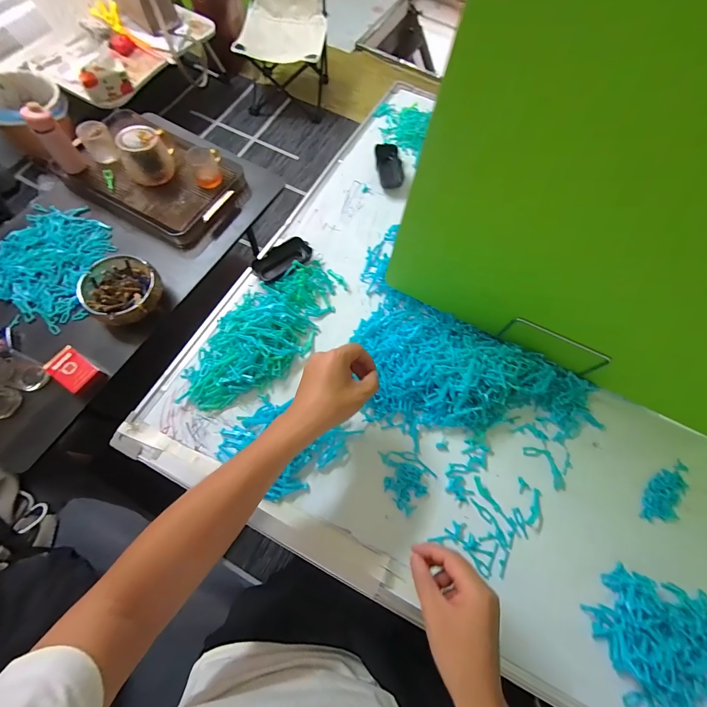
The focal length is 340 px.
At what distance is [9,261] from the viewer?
0.703 meters

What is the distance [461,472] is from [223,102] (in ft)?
6.137

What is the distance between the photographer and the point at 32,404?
62.2 cm

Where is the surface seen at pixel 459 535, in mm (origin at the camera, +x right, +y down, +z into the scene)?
(145, 248, 460)

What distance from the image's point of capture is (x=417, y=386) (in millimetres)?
509

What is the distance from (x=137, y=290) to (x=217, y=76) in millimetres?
1401

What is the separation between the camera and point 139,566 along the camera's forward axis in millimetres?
303

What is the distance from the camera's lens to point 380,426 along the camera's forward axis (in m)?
0.513

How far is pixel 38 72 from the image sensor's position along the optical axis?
1119 millimetres

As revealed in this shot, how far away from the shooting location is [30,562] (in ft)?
1.790

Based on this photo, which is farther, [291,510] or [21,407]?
[21,407]

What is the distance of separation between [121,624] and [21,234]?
0.825 meters

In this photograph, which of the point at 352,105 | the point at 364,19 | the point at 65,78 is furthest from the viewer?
the point at 364,19

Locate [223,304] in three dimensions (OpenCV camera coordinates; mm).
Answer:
(-221, -84, 575)

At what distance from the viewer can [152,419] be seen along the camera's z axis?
1.622 ft

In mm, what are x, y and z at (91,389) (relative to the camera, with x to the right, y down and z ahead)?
(-487, 66, 626)

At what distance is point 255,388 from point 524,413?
423 millimetres

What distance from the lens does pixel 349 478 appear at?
480 millimetres

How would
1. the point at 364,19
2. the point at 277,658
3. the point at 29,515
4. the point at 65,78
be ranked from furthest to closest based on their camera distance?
1. the point at 364,19
2. the point at 65,78
3. the point at 29,515
4. the point at 277,658

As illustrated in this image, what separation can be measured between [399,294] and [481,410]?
0.772 ft

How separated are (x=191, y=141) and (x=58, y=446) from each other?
32.75 inches

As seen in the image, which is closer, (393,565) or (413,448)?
(393,565)

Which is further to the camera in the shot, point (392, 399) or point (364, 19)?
point (364, 19)
